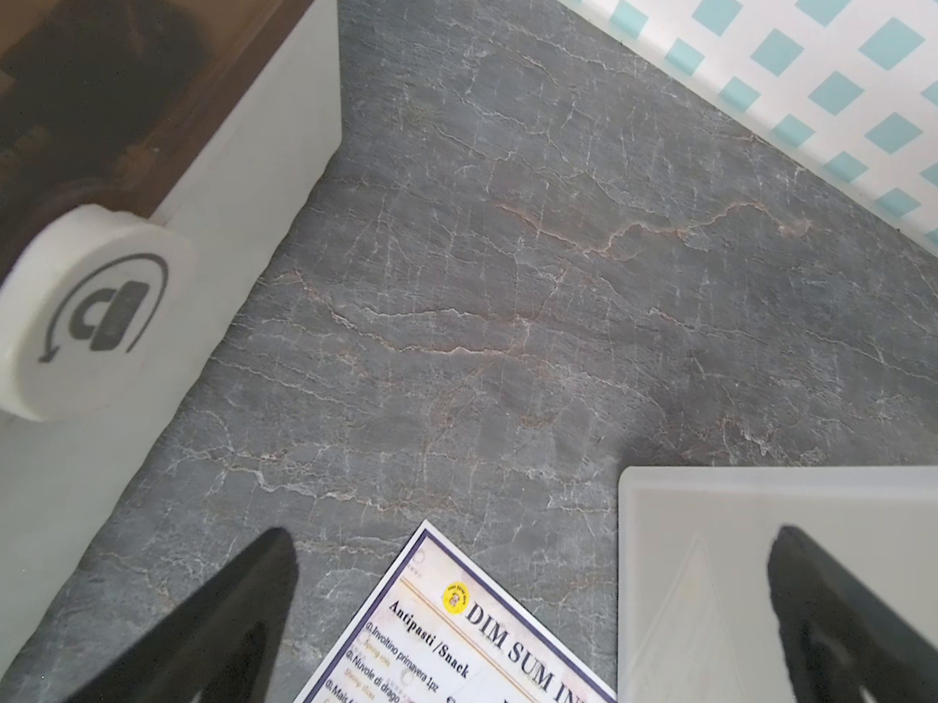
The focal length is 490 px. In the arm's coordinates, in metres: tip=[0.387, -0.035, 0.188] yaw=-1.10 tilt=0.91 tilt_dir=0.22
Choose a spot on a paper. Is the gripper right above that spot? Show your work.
Paper: at (441, 658)
Going straight down, the gripper lands at: (420, 523)
Error right in the picture ≈ 0.014 m
Error up in the picture ≈ -0.056 m
Picture right, in the arm's axes = (cos(yaw), sin(yaw)) = (cos(-1.10), sin(-1.10)) = (0.454, -0.891)
Picture up, in the arm's axes = (-sin(yaw), cos(yaw)) = (0.891, 0.454)
Move = error right * picture right + error up * picture up = 0.014 * (0.454, -0.891) + (-0.056) * (0.891, 0.454) = (-0.044, -0.038) m
Goal = tip + move = (0.387, -0.035) + (-0.044, -0.038) = (0.343, -0.073) m
Distance to move = sqrt((-0.044)^2 + (-0.038)^2) = 0.058 m
Lined up (within 0.02 m)? 0.058 >= 0.02, so no
